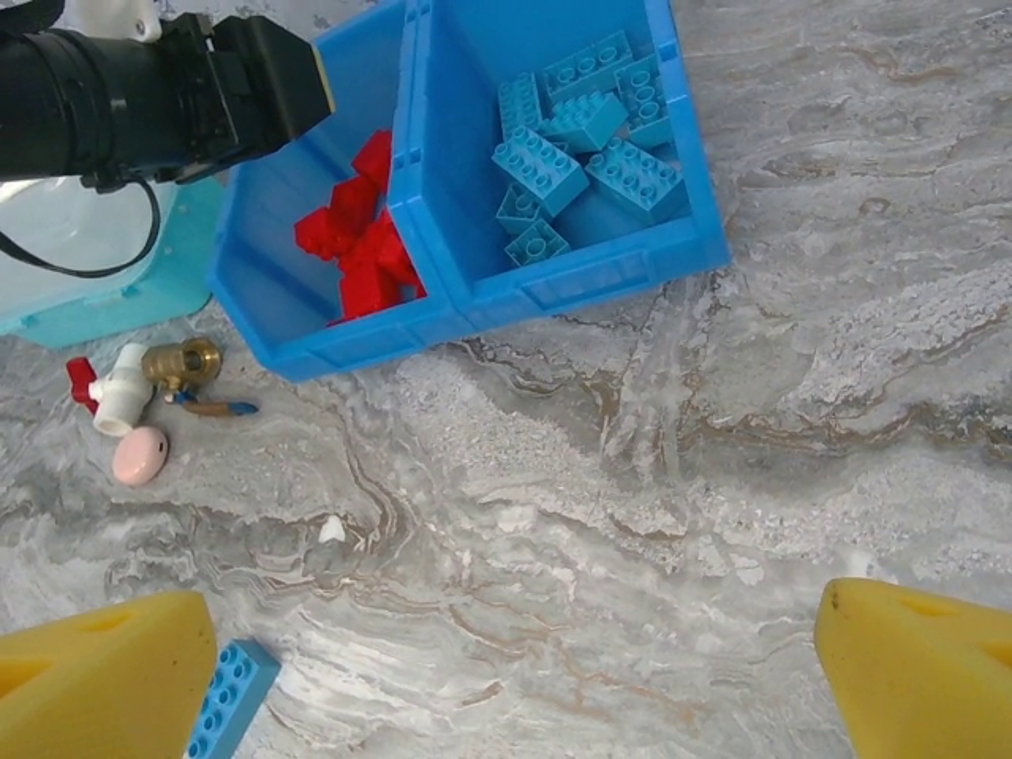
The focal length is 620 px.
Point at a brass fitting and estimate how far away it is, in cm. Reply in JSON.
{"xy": [169, 366], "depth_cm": 50.9}
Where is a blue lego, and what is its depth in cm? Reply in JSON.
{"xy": [230, 696], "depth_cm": 37.0}
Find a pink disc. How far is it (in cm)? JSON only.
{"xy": [141, 456], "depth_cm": 49.8}
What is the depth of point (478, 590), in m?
0.34
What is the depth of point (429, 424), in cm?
40.5
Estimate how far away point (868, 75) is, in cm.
36.8
